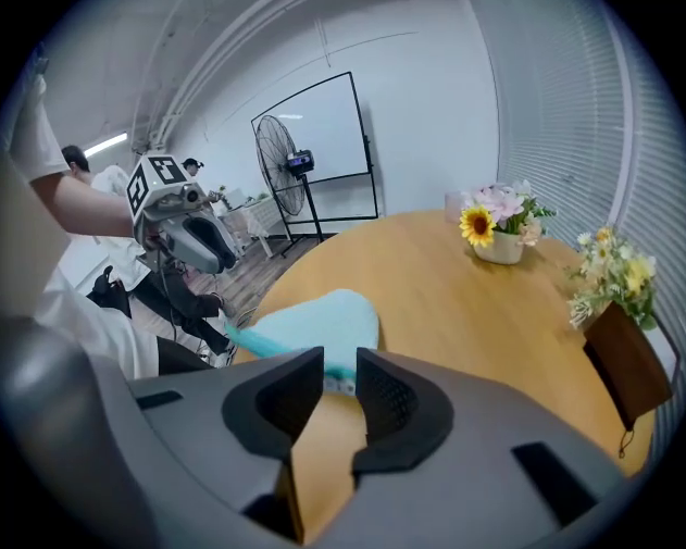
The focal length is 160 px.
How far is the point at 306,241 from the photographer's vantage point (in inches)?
97.64

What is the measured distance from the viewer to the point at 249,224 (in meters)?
1.977

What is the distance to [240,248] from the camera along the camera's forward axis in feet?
8.685

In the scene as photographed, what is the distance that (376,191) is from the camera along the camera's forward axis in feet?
5.663

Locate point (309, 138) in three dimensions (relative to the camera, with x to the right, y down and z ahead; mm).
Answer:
(-334, -1355, 1342)

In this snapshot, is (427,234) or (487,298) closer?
(487,298)

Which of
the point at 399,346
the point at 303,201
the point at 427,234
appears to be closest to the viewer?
the point at 399,346

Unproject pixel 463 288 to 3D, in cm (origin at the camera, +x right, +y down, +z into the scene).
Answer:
(25.2, 3.1, 30.1)

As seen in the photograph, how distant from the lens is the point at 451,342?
0.228 meters

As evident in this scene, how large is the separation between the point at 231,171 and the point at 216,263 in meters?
3.287

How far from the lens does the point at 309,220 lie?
218.2 centimetres

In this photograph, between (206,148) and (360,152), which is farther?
(206,148)

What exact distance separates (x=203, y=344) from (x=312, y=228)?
200.0 cm

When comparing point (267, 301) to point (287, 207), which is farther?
point (287, 207)

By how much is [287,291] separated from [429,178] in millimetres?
1730

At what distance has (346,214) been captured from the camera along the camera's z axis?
202.1 cm

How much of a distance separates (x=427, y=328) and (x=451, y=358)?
0.204 ft

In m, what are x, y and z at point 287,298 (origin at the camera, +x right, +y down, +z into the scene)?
(-0.136, 0.059, 0.392)

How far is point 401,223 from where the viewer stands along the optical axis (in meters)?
0.586

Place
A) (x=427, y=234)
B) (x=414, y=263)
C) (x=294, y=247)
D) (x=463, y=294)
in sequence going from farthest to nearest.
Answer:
(x=294, y=247), (x=427, y=234), (x=414, y=263), (x=463, y=294)

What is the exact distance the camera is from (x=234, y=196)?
2115 mm

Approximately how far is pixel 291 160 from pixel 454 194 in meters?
1.131

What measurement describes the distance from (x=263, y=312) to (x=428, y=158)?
182.3 cm
